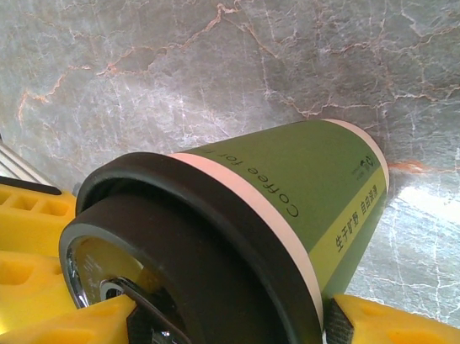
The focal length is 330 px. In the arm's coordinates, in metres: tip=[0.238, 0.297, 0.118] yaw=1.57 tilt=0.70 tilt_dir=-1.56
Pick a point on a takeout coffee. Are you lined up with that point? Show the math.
Takeout coffee: pixel (303, 179)
Going straight down, the gripper lands at: (240, 308)
Offset right in the picture ≈ 0.001 m
Offset up in the picture ≈ 0.030 m
Picture right, in the arm's axes = (cos(yaw), sin(yaw)) = (cos(1.57), sin(1.57)) = (0.001, 1.000)
Picture up, in the arm's axes = (-sin(yaw), cos(yaw)) = (-1.000, 0.001)
Move = offset right × picture right + offset up × picture up = 0.001 × (0.001, 1.000) + 0.030 × (-1.000, 0.001) = (-0.030, 0.001) m
New position = tip + move = (0.238, 0.297) + (-0.030, 0.001) = (0.208, 0.298) m
Distance to move = √((-0.030)² + 0.001²) = 0.030 m
Lined up (within 0.02 m)? 0.030 ≥ 0.02, so no
